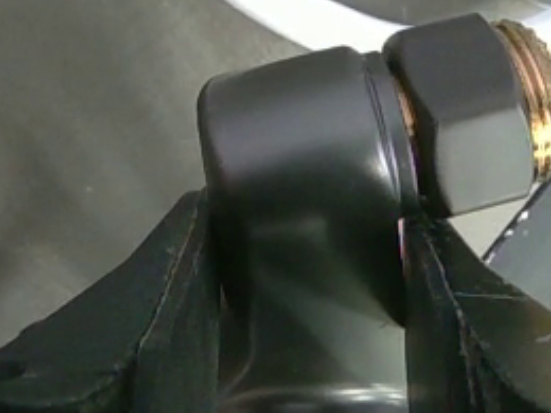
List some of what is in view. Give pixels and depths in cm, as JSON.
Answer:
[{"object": "rigid black fitting", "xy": [312, 145], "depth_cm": 11.5}]

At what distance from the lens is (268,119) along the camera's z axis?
11.6 centimetres

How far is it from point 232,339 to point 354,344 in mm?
20

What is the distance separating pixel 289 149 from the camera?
0.378ft

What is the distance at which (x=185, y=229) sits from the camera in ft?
0.42

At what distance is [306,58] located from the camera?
12.1 centimetres

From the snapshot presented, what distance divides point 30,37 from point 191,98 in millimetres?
48

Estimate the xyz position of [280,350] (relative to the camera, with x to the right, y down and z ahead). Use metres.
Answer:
(0.001, 0.023, 0.136)

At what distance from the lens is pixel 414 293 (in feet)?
0.41

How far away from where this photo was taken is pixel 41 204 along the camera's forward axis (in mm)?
203

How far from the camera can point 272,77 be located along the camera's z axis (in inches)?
4.69

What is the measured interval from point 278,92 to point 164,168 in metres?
0.11

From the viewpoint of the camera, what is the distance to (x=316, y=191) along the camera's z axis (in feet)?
0.38

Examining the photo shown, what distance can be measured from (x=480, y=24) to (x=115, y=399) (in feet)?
0.25

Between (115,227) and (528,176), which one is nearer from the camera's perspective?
(528,176)

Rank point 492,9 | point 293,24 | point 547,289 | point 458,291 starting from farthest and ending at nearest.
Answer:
1. point 547,289
2. point 492,9
3. point 293,24
4. point 458,291

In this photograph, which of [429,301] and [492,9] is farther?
[492,9]

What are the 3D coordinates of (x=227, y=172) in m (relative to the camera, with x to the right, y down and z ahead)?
(-0.007, -0.005, 0.116)
